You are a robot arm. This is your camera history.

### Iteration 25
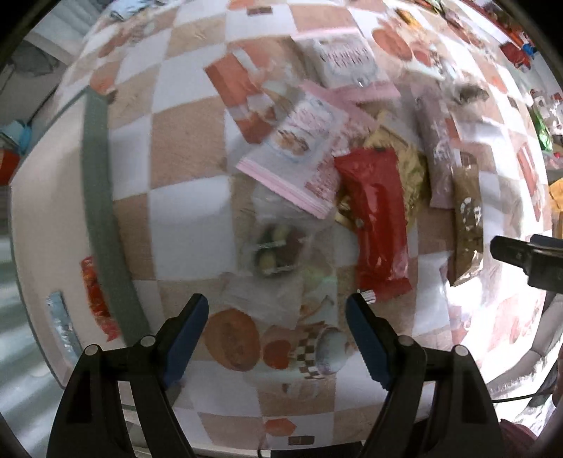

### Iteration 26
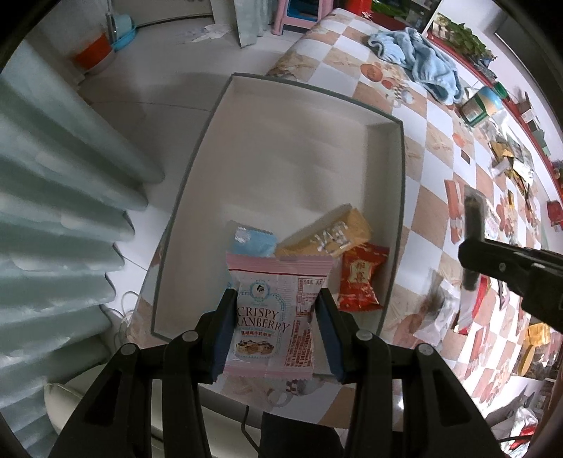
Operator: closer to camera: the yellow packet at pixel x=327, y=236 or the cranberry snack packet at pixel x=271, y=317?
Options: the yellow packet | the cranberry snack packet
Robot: the cranberry snack packet
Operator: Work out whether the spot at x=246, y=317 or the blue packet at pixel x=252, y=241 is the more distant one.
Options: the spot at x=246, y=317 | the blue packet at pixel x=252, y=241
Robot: the blue packet at pixel x=252, y=241
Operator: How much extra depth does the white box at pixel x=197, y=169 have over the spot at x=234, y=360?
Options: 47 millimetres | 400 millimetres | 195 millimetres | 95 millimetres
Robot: 95 millimetres
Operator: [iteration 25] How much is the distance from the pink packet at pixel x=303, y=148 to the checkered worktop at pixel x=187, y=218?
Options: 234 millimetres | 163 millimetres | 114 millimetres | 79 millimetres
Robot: 79 millimetres
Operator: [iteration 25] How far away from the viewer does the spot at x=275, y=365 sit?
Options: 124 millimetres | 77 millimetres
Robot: 124 millimetres
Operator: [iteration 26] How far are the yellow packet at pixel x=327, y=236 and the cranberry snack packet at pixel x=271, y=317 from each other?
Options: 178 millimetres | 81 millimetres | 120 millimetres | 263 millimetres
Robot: 120 millimetres
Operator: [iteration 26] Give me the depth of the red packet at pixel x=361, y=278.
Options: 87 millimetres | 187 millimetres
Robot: 187 millimetres
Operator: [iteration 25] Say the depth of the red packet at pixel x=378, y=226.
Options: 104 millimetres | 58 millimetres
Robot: 104 millimetres
